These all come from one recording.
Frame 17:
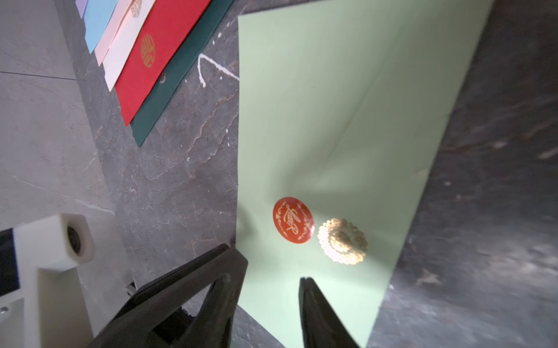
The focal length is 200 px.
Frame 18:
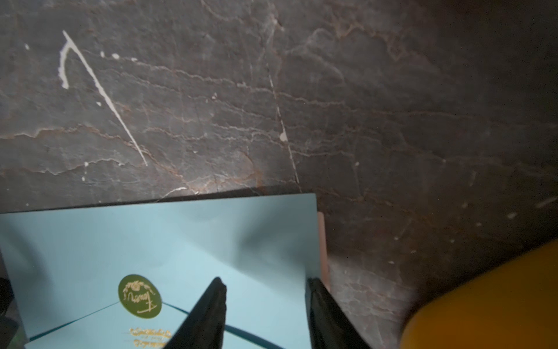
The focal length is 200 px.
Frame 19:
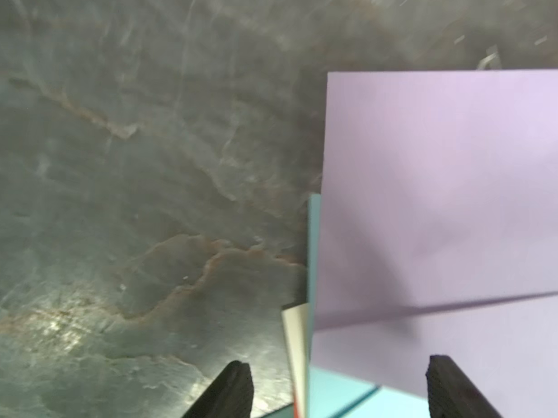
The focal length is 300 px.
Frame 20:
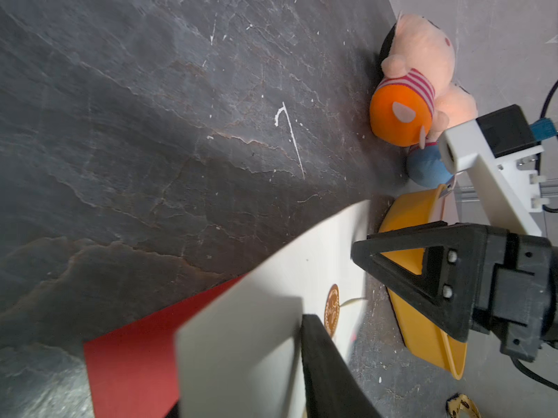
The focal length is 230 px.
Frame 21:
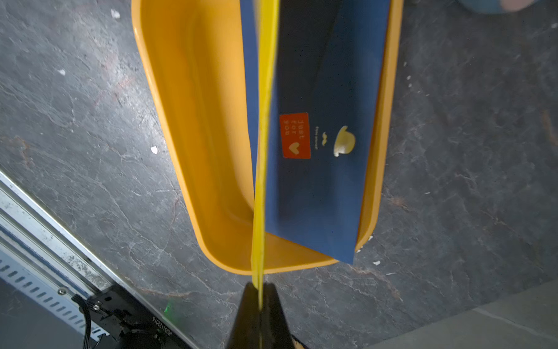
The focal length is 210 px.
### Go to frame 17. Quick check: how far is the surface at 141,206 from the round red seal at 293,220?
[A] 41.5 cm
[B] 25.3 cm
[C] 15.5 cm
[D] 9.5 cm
B

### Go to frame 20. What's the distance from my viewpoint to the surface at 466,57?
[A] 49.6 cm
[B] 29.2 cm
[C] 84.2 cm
A

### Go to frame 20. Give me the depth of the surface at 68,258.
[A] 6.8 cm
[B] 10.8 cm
B

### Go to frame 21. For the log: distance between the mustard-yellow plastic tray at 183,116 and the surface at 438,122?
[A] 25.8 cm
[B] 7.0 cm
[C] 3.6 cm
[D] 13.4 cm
A

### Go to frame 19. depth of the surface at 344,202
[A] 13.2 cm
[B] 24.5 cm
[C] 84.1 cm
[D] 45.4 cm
A

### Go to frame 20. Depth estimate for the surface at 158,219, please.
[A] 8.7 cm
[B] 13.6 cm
B

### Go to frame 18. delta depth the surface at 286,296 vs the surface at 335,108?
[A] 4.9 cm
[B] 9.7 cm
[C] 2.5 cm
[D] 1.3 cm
C

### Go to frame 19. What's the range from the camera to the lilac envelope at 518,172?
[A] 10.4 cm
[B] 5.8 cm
A

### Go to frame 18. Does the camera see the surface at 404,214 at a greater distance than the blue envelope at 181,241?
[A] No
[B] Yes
A

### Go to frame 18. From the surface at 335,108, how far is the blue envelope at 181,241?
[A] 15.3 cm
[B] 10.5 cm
B

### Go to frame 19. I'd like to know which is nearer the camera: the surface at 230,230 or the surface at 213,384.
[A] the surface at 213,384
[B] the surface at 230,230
A

